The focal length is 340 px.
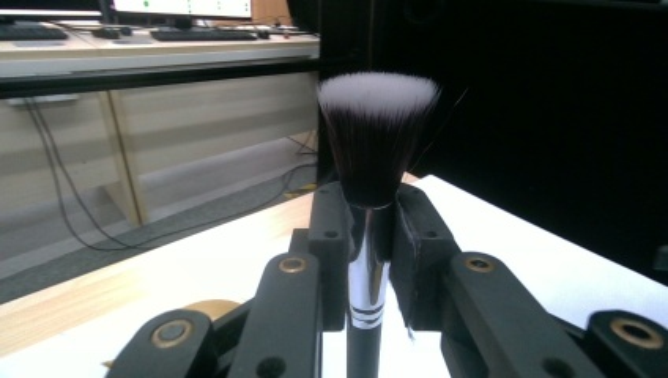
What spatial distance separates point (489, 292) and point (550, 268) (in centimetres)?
49.2

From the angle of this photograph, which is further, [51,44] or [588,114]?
[51,44]

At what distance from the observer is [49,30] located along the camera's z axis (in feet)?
4.04

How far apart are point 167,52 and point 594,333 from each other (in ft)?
4.80

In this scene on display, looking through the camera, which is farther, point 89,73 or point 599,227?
point 599,227

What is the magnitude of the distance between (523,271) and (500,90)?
91.8 centimetres

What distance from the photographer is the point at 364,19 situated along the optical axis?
137.4 centimetres

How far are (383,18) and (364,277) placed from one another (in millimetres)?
1469

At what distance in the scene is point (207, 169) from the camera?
1.83m

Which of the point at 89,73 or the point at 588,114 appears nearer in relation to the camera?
the point at 89,73

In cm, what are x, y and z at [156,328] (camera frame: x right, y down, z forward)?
(-2.9, 2.3, 5.6)

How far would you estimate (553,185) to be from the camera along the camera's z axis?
1114 mm

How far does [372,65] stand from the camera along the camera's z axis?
1.44m

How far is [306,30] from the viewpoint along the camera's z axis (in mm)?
2004

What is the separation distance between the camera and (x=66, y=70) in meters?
1.04

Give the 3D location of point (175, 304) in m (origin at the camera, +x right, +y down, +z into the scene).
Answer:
(-0.166, 0.123, 0.359)

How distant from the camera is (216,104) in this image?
5.001 ft
